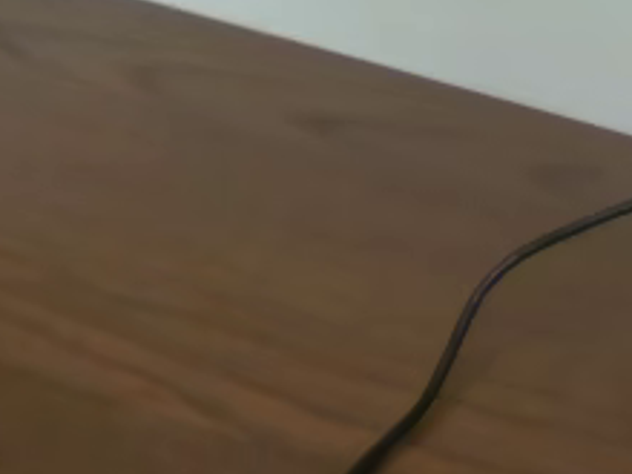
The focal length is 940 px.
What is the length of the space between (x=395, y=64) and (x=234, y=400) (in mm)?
332

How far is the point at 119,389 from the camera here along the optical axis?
339 millimetres

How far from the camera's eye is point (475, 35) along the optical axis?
588 millimetres

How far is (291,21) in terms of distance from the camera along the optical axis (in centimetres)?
61.8

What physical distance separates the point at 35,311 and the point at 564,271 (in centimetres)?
23.5

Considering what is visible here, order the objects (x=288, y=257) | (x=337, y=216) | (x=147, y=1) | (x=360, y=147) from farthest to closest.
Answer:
(x=147, y=1), (x=360, y=147), (x=337, y=216), (x=288, y=257)

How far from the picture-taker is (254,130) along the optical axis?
1.680 ft

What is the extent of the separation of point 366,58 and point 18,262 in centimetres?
29.9

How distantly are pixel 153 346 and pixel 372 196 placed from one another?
155 mm

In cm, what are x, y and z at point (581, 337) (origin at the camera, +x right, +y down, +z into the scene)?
(11.7, 4.4, 39.8)

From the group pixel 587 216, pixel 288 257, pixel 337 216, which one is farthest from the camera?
pixel 587 216

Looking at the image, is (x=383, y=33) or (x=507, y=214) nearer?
(x=507, y=214)

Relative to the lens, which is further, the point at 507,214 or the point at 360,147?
the point at 360,147

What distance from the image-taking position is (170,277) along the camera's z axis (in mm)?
395

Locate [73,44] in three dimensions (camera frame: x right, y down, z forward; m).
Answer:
(-0.139, -0.113, 0.567)

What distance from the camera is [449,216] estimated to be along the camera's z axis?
18.37 inches

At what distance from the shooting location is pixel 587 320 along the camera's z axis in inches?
16.09

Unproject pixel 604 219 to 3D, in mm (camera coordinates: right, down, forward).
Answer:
(155, -9, 485)

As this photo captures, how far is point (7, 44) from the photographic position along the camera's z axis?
55.3 cm

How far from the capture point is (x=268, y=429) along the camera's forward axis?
0.33 metres

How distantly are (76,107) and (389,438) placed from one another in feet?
0.88

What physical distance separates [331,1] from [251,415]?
0.34 meters
